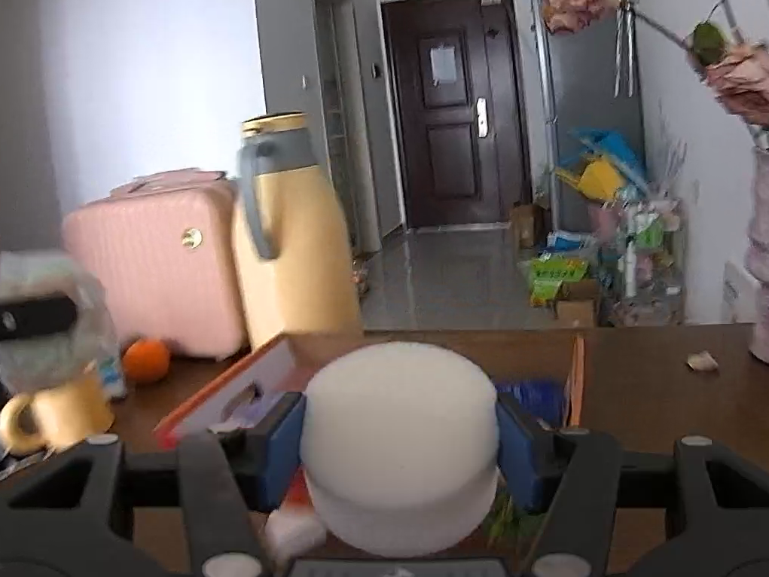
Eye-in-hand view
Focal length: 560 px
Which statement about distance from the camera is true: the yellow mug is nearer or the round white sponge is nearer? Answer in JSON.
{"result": "the round white sponge is nearer"}
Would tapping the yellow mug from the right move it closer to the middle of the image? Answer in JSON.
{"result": "no"}
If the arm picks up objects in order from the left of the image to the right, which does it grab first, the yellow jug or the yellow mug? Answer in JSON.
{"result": "the yellow mug"}
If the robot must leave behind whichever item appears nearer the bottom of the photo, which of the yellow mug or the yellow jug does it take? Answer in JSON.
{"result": "the yellow jug"}
